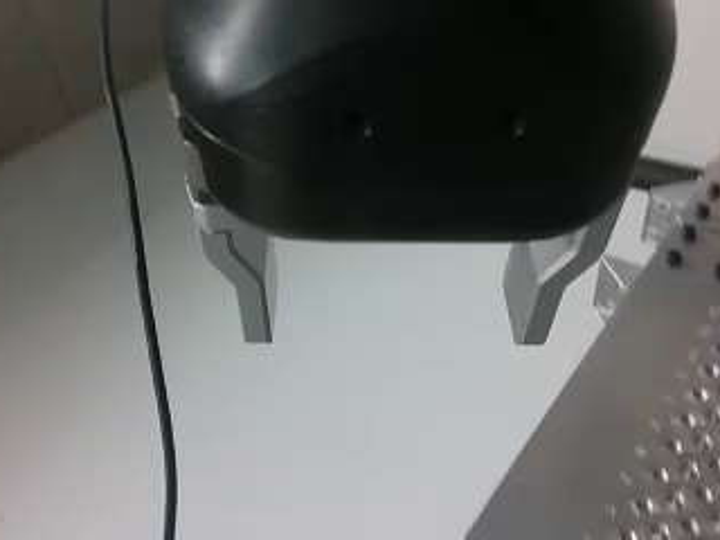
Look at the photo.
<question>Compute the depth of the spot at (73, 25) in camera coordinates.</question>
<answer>215.1 centimetres</answer>
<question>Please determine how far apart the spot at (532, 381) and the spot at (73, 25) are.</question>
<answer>178.8 centimetres</answer>
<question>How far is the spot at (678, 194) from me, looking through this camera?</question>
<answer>53.1 centimetres</answer>
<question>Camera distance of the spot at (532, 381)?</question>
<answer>126.3 centimetres</answer>
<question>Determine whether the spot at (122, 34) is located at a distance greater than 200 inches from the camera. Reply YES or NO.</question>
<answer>NO</answer>
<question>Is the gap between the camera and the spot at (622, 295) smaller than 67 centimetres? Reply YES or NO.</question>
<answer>YES</answer>
